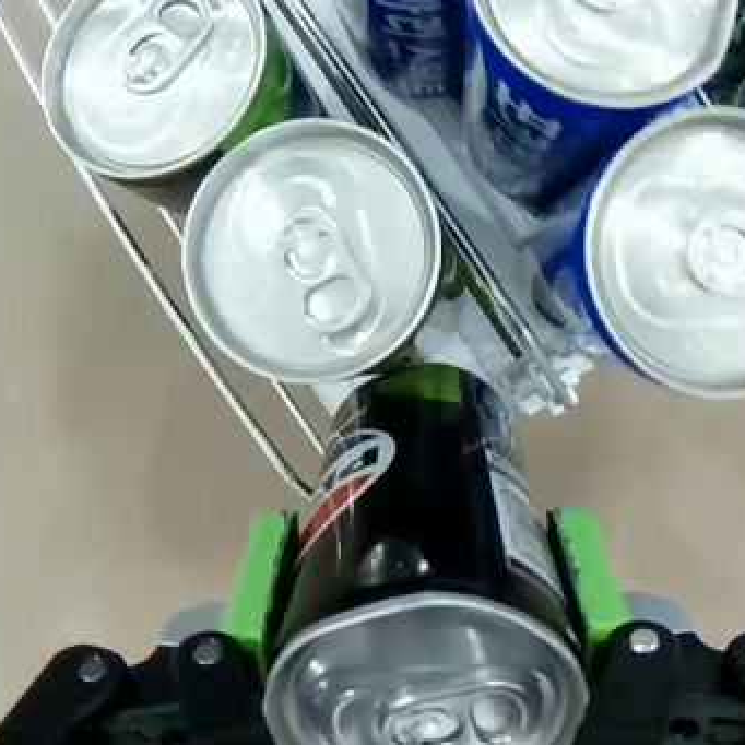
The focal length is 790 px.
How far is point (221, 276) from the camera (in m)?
0.152
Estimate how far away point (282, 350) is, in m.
0.152
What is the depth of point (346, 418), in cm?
17.0
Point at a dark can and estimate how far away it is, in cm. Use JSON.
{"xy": [427, 678], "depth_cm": 10.3}
